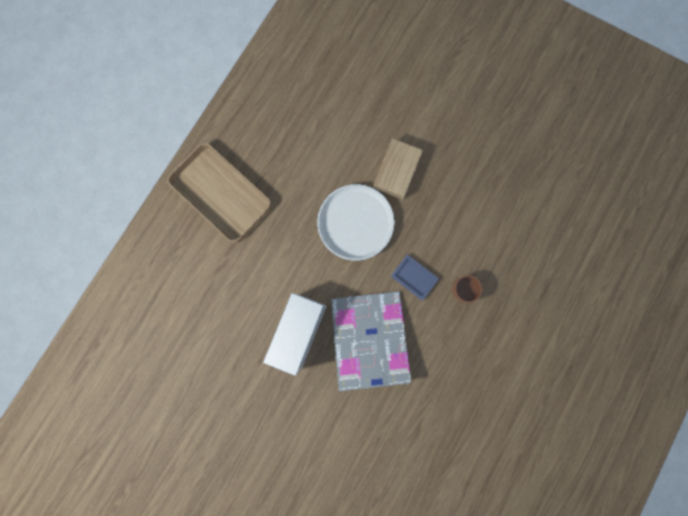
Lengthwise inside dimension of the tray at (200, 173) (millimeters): 177
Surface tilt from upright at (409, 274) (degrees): 89
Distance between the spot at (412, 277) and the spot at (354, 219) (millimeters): 153
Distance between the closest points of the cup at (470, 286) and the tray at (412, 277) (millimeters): 29
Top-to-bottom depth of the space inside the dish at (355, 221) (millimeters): 17
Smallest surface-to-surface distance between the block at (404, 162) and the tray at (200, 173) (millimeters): 196
